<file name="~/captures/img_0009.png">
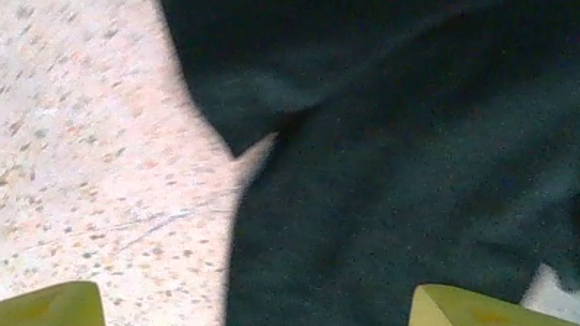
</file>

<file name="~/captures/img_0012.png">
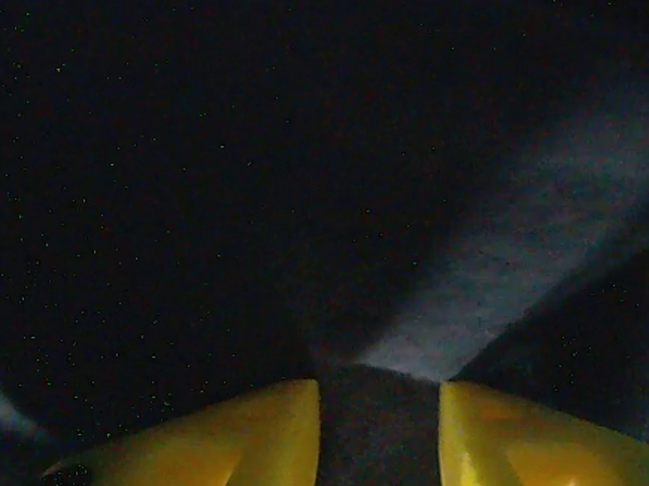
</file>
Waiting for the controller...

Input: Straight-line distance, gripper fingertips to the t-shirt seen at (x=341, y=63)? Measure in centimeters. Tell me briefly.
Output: Close to 5.7 cm.
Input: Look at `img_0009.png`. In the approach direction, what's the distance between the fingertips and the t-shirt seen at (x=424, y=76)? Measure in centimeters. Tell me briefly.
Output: 15.2 cm in the pointing direction.
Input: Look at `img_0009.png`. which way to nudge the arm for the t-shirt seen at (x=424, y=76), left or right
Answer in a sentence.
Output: That's right.
